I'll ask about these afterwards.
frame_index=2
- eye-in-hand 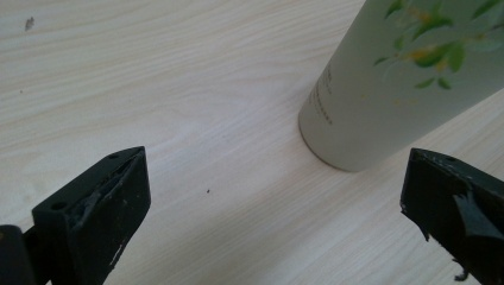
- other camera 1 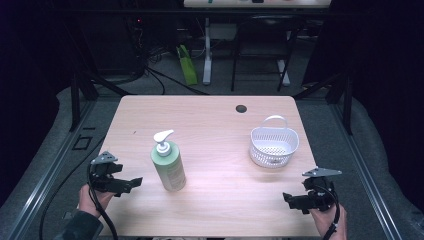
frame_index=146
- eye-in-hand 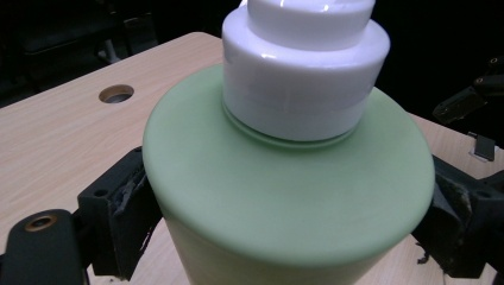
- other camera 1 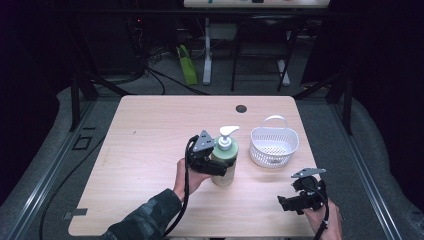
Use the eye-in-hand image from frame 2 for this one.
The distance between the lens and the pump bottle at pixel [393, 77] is 13 cm.
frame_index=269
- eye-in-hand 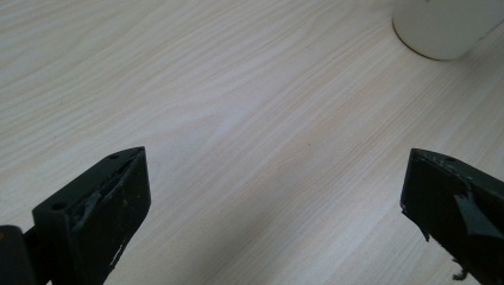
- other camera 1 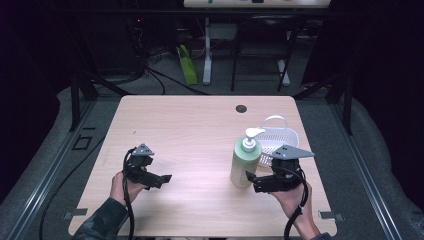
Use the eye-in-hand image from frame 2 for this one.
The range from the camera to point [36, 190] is 16 cm.
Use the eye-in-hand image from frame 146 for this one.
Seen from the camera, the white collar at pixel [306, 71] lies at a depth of 5 cm.
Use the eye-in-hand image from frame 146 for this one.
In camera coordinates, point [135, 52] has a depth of 181 cm.
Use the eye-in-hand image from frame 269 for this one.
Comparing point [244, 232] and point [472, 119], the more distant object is point [472, 119].
